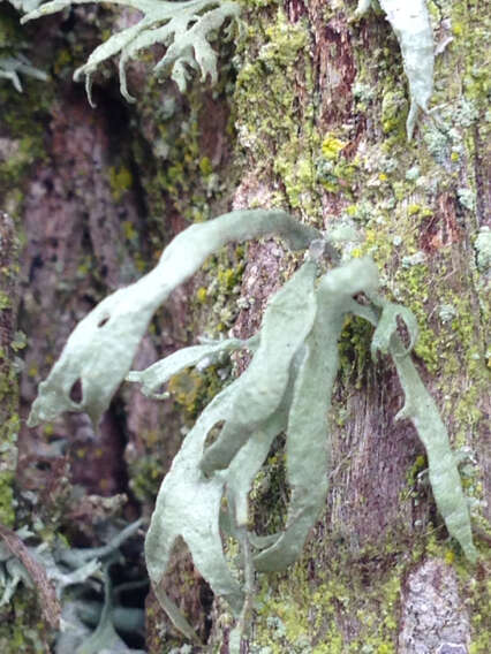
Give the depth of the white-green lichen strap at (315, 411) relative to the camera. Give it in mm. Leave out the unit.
145
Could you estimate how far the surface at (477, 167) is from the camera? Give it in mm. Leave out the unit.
159
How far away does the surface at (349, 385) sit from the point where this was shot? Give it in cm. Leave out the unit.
16.1
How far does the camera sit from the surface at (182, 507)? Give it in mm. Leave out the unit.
152
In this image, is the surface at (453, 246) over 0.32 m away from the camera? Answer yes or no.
No.
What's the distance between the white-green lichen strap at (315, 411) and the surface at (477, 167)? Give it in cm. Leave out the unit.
4.0
